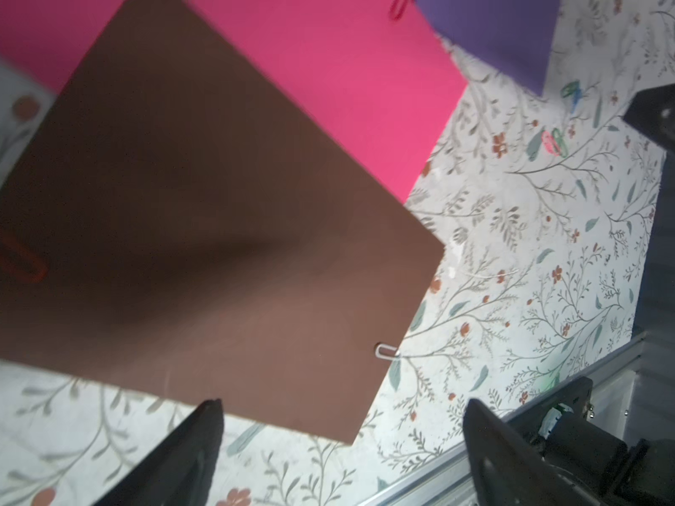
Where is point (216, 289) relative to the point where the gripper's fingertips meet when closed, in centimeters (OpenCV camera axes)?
(-6.1, -3.3, 4.6)

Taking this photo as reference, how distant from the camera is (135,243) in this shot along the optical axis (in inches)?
4.81

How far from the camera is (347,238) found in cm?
17.2

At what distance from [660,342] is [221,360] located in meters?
0.679

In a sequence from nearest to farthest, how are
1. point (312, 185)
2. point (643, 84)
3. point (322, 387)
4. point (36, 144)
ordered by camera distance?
point (36, 144)
point (312, 185)
point (322, 387)
point (643, 84)

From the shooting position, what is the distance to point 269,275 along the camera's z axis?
0.153 metres

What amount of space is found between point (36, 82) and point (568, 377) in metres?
0.513

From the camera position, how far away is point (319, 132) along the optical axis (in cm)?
15.3

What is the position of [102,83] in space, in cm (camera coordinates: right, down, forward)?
(-9.0, -6.1, 10.9)

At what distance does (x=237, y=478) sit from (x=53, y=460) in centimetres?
8.5

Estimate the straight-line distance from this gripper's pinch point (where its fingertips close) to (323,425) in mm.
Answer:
106

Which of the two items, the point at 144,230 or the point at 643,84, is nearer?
the point at 144,230

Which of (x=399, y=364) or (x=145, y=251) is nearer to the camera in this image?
(x=145, y=251)

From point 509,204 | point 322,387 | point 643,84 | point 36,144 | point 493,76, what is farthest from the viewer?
point 643,84

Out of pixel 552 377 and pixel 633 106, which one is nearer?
pixel 633 106

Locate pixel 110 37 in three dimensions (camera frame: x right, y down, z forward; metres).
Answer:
(-0.086, -0.077, 0.108)

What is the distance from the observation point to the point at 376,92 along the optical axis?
16.5cm

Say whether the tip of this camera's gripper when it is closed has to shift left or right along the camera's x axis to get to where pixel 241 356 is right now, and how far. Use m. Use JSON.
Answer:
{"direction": "left", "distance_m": 0.052}

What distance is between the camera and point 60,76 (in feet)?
0.340

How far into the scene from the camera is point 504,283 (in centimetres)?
25.7

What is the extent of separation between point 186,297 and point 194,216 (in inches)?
1.41

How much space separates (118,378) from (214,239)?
0.071m

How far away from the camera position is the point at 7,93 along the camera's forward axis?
98mm

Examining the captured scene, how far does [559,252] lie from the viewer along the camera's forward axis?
294mm

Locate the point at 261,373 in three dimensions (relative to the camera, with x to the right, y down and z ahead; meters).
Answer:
(-0.043, 0.063, 0.160)

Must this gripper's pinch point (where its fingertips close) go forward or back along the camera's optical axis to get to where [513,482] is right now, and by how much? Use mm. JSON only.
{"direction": "back", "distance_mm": 27}

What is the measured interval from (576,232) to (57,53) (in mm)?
413
